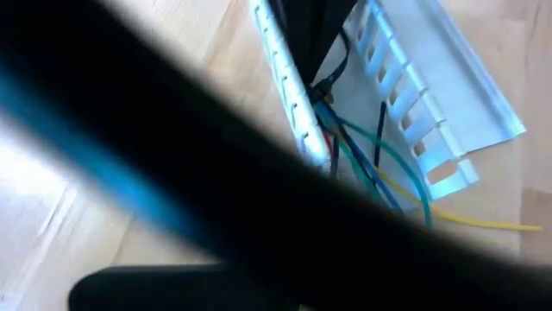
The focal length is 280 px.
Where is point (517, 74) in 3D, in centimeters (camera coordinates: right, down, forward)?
(14.2, -4.9, 16.3)

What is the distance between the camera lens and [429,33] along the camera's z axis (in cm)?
17.5

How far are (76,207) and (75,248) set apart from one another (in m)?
0.023

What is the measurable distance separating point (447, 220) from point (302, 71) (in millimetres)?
106

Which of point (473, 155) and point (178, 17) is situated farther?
point (178, 17)

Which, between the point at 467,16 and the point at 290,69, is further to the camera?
the point at 467,16

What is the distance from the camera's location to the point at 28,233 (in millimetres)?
155

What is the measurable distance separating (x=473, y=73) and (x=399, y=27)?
0.174 feet

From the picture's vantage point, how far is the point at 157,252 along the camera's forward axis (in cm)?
14.7

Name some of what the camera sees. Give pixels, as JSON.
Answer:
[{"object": "wires", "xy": [371, 164]}]

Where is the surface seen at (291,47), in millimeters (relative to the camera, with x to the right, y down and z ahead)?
(6, -52, 131)

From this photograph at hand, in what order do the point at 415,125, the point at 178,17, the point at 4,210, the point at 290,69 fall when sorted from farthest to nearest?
the point at 178,17
the point at 4,210
the point at 415,125
the point at 290,69

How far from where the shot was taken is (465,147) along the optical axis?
151 millimetres

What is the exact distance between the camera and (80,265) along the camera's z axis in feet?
0.483

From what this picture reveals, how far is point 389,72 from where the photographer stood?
0.463 feet

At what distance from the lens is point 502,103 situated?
0.157 metres

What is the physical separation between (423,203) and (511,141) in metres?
0.063

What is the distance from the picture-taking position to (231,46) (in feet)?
0.604
